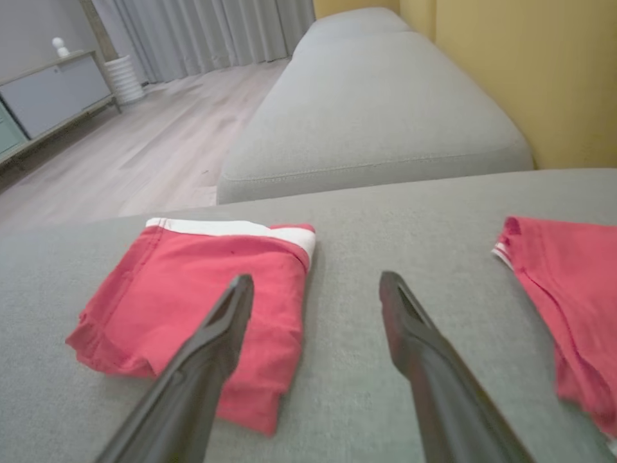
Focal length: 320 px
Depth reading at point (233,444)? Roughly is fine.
177 mm

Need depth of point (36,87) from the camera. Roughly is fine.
2019 mm

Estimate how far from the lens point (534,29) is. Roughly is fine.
526 mm

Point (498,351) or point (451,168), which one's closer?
Point (498,351)

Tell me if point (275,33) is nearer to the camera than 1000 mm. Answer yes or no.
No

